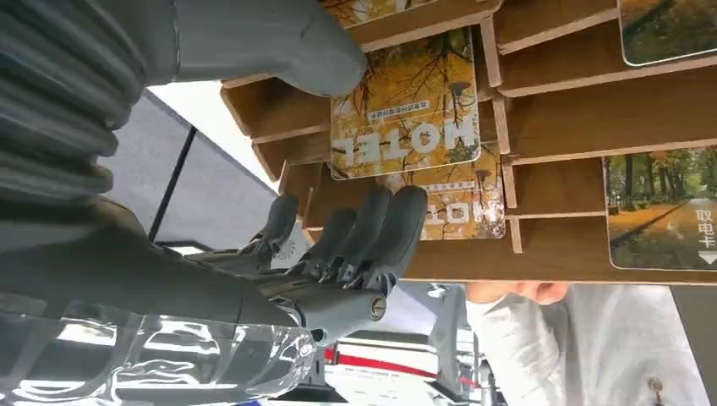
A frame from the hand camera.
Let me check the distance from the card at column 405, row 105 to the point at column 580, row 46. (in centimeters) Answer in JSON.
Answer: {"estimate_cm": 5.7}
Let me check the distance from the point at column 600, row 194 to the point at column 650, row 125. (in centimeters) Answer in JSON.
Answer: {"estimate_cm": 2.9}
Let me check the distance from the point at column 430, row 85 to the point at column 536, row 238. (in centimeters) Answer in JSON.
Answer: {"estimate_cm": 8.8}
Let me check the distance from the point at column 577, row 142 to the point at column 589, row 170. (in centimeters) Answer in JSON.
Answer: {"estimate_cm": 2.5}
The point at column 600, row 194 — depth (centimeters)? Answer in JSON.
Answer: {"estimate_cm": 13.7}
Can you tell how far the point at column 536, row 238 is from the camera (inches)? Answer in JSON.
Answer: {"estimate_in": 6.5}
